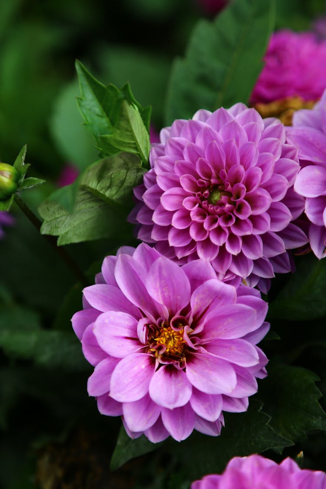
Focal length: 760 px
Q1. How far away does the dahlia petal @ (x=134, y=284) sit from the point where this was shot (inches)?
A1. Approx. 14.2 inches.

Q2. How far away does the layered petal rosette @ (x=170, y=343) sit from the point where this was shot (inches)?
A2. Approx. 14.8 inches.

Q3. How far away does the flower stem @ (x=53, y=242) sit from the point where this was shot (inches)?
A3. Approx. 15.7 inches.

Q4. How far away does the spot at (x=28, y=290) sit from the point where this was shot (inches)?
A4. Approx. 20.7 inches.

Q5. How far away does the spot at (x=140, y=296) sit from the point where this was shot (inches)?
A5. Approx. 14.4 inches.

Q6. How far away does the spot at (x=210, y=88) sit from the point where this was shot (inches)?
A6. Approx. 18.8 inches.

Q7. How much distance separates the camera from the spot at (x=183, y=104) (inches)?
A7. Approx. 18.9 inches.

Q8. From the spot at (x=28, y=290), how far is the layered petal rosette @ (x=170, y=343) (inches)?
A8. Approx. 7.0 inches.

